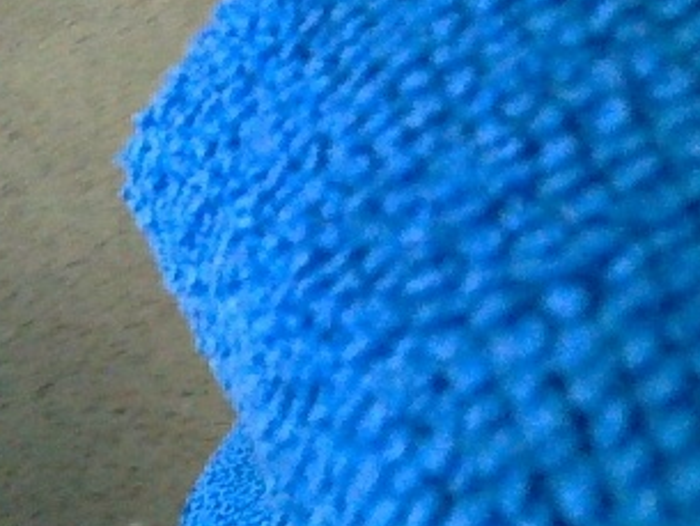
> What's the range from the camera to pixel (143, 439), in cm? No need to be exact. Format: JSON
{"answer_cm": 35}
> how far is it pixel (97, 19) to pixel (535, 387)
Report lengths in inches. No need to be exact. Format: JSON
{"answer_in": 15}
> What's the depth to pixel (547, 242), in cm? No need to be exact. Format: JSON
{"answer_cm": 7}
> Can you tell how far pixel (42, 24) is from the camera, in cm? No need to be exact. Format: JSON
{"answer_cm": 40}
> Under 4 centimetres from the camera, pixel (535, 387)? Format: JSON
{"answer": false}
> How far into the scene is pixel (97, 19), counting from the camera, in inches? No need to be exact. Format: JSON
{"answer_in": 16}
